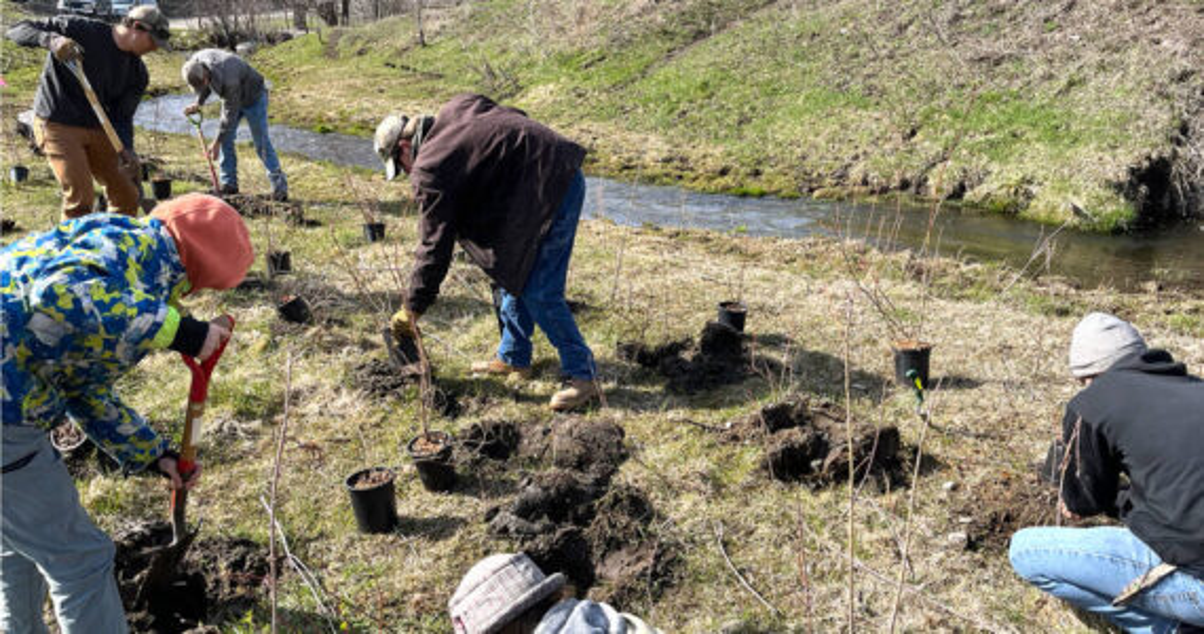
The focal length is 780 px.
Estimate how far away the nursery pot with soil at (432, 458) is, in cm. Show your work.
Endpoints: (432, 431), (432, 492)
Physical size ≈ 26.5 cm
Size in the image = 492 - 431 = 61 px
Distance = focal length * physical size / size in the image = 780 * 26.5 / 61 = 338.9 cm
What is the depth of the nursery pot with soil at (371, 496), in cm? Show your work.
Endpoints: (371, 467), (371, 534)
Physical size ≈ 26.9 cm
Size in the image = 534 - 467 = 67 px
Distance = focal length * physical size / size in the image = 780 * 26.9 / 67 = 313.2 cm
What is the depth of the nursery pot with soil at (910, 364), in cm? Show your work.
Endpoints: (910, 340), (910, 386)
Physical size ≈ 25.0 cm
Size in the image = 386 - 340 = 46 px
Distance = focal length * physical size / size in the image = 780 * 25.0 / 46 = 423.9 cm
